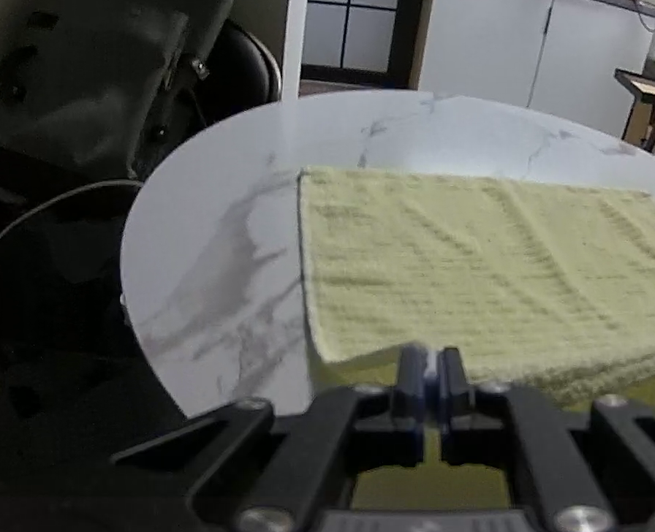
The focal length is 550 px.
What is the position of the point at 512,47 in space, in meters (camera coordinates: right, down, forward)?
(0.739, -0.905, 1.998)

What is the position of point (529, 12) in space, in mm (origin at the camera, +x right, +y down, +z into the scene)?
(788, -1027, 1896)

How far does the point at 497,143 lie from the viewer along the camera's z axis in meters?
0.516

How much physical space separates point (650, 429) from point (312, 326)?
0.714 ft

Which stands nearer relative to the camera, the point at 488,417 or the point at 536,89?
the point at 488,417

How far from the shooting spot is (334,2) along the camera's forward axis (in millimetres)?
2490

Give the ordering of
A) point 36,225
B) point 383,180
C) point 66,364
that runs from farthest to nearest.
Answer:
1. point 66,364
2. point 36,225
3. point 383,180

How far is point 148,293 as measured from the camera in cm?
29.9

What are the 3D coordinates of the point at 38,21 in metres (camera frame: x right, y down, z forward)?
(-0.477, -0.368, 0.703)

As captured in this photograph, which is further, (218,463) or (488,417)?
(488,417)

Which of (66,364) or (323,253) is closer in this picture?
(323,253)

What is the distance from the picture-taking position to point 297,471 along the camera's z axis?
75mm

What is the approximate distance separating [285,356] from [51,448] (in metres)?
0.731

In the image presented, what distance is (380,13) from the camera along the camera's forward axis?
8.197 feet

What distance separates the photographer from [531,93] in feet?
6.923

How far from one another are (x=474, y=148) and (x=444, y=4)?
5.669 ft

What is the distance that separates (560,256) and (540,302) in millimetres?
57

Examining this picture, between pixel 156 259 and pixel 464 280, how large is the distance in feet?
0.622

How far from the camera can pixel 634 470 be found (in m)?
0.066

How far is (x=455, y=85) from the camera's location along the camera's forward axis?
2142 mm

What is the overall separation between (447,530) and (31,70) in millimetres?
848

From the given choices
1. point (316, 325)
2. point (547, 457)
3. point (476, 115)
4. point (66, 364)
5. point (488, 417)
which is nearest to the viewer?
point (547, 457)

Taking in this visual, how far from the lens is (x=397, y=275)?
32.0cm
